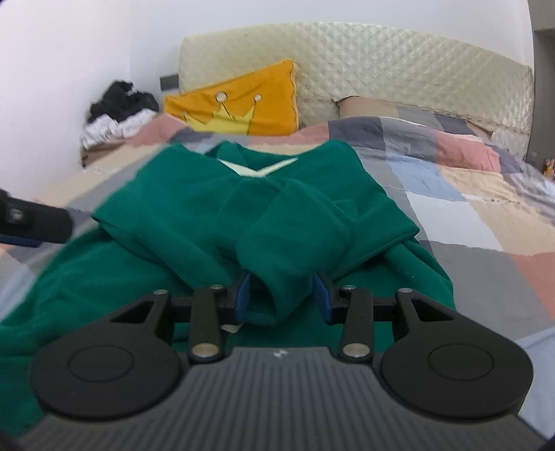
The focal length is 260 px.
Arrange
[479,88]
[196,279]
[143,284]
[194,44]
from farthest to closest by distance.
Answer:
[194,44] → [479,88] → [143,284] → [196,279]

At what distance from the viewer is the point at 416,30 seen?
0.804 meters

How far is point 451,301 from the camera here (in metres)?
0.184

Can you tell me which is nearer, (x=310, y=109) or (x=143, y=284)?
(x=143, y=284)

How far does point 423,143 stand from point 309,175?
530mm

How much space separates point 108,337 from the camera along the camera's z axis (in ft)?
0.172

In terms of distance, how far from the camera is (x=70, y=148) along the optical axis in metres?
0.969

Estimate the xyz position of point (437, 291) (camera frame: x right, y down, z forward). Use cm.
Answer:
(13.5, 6.7, 18.7)

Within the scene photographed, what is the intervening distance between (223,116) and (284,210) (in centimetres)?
86.9

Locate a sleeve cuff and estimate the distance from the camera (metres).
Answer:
(288, 277), 0.149 metres

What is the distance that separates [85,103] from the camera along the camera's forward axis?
99.0cm

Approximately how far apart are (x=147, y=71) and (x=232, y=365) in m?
1.707

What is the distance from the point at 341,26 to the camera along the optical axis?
865mm

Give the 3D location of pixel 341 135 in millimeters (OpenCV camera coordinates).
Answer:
(179, -239, 736)

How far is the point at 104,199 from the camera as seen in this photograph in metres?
0.468

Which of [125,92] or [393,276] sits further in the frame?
[125,92]

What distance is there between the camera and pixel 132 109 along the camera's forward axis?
1.135 meters

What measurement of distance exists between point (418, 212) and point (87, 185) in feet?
2.572
